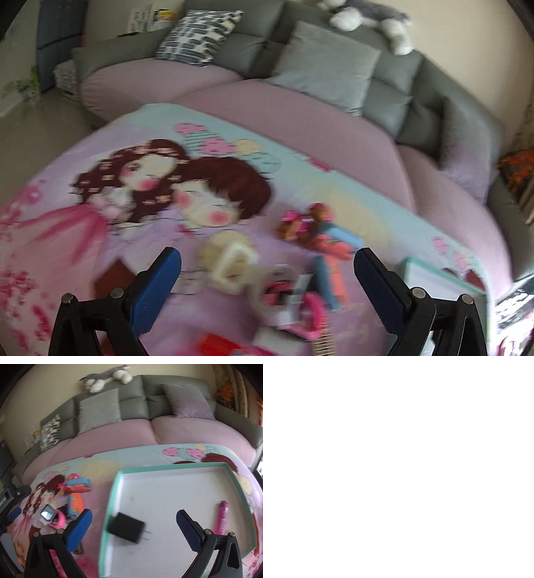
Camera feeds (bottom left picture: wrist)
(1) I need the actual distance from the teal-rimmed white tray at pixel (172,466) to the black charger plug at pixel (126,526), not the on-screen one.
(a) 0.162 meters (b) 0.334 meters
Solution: a
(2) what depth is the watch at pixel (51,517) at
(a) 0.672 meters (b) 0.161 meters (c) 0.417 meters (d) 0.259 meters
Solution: b
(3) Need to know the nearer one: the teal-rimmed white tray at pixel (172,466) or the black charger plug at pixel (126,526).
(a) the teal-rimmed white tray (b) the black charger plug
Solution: b
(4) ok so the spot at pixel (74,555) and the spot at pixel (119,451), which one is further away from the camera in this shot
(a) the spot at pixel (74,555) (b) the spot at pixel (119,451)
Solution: b
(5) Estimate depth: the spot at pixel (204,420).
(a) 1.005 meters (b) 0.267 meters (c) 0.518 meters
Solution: c
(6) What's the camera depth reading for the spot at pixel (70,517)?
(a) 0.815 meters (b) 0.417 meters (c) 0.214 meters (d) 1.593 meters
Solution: c
